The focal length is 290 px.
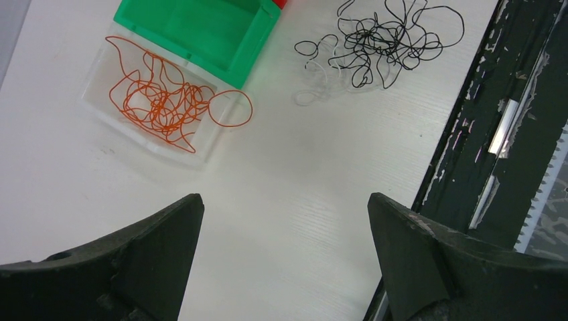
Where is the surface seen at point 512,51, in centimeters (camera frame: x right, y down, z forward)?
(27.6, -13.5, 35.3)

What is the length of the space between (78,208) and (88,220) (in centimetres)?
2.7

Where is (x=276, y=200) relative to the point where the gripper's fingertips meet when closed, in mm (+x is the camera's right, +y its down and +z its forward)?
(-14, 37, 256)

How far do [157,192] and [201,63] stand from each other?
0.697 feet

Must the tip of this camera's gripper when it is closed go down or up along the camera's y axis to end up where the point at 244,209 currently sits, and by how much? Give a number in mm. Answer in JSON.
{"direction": "down", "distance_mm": 50}

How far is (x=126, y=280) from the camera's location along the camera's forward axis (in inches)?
3.08

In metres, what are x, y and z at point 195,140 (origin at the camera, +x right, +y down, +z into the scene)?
(-0.125, -0.029, 0.386)

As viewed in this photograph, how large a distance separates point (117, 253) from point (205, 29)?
0.427 m

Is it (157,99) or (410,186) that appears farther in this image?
(157,99)

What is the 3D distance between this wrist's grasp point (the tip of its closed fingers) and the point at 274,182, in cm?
25.8

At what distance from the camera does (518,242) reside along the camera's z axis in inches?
13.57

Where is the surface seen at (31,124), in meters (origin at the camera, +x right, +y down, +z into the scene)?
(-0.442, -0.063, 0.491)

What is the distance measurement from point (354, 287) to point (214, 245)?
0.675 feet

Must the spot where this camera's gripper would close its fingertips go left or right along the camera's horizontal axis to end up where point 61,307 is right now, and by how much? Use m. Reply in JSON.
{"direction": "left", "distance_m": 0.043}

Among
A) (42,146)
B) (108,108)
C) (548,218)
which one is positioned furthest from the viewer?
(42,146)

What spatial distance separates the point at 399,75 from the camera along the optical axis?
1.243 ft

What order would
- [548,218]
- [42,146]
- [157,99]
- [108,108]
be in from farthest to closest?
1. [42,146]
2. [157,99]
3. [108,108]
4. [548,218]

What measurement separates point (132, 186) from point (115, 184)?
0.031m

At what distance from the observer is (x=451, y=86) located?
367 mm

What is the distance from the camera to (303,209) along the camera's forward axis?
39.8cm

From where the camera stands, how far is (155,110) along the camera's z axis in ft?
1.421

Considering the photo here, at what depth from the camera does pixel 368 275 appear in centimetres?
38.0

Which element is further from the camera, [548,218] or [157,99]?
[157,99]

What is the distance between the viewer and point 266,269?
1.333 ft

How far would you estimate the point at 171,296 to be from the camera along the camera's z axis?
0.108m

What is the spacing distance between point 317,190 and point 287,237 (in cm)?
7.8

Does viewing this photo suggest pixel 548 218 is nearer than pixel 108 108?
Yes
